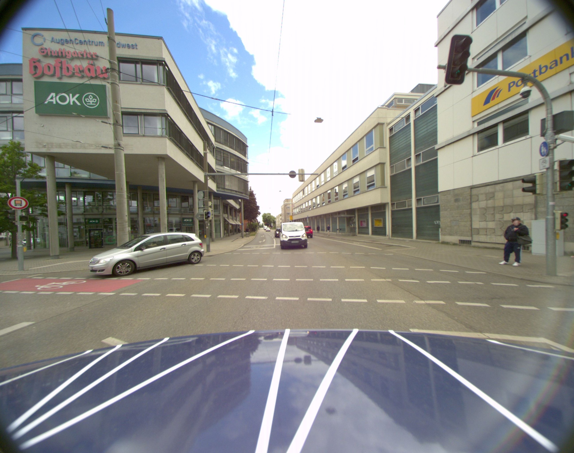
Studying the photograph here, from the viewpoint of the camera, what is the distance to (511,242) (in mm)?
6737

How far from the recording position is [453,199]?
1259 centimetres

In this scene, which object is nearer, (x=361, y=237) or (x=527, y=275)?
(x=527, y=275)

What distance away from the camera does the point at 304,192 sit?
184 ft

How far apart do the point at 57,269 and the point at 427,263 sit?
17681 millimetres

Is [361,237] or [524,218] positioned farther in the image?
[361,237]

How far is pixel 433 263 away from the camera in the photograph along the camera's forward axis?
337 inches

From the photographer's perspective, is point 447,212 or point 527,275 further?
point 447,212

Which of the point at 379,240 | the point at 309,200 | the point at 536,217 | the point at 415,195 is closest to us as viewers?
the point at 536,217

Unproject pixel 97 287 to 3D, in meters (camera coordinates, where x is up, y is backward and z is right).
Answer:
(-1.94, -6.68, -6.30)

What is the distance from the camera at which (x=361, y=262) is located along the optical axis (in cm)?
925

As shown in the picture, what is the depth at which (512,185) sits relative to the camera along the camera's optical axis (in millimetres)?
9578

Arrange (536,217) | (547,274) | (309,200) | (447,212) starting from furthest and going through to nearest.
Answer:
(309,200), (447,212), (536,217), (547,274)

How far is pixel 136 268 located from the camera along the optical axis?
26.0ft

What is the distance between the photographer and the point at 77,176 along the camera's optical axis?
20.4 metres

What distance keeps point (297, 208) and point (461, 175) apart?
5642 cm

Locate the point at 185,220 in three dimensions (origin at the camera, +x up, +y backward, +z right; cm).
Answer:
(120, -2811, -1425)

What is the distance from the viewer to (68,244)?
879 inches

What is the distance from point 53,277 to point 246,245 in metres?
13.4

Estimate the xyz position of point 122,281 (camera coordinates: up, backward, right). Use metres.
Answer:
(-1.95, -7.48, -6.15)

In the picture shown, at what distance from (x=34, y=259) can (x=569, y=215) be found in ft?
101

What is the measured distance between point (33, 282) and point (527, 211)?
68.3 ft

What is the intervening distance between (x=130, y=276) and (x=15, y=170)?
18762 millimetres
